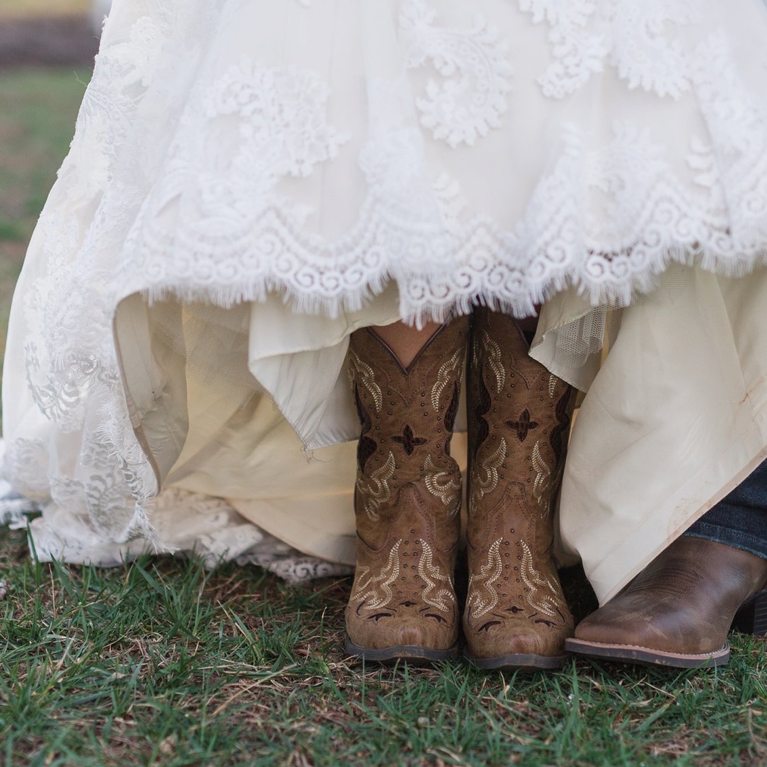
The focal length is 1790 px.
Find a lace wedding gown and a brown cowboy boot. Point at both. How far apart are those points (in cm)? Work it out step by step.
Lace wedding gown: at (427, 156), depth ≈ 139.9 cm
Brown cowboy boot: at (513, 502), depth ≈ 153.9 cm
Offset across the image ≈ 29.9 cm
Depth offset = 153.9 − 139.9 = 14.0 cm
Straight-line distance = √(offset across the image² + depth offset²) = √(29.9² + 14.0²) = 33.0 cm
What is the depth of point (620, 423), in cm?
152.6
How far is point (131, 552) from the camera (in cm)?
169.2
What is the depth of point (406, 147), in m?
1.380
